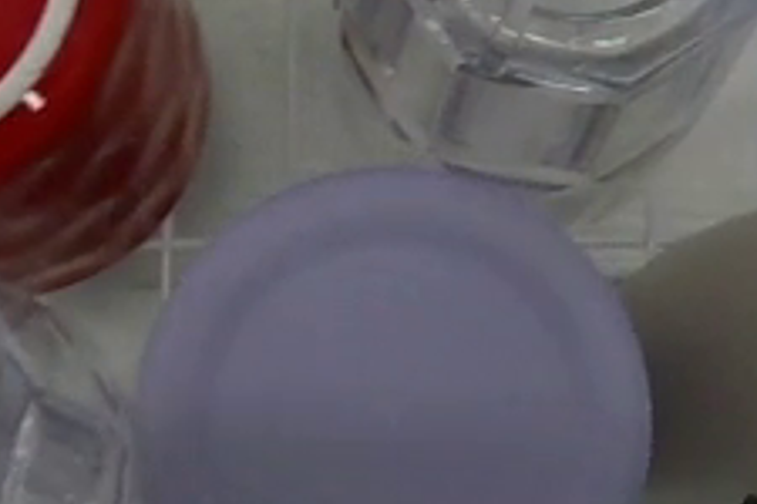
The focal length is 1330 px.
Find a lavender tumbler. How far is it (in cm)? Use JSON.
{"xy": [402, 414], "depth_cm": 15.3}
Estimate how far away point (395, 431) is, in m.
0.153
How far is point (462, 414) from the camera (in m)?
0.153
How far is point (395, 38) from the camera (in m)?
0.216
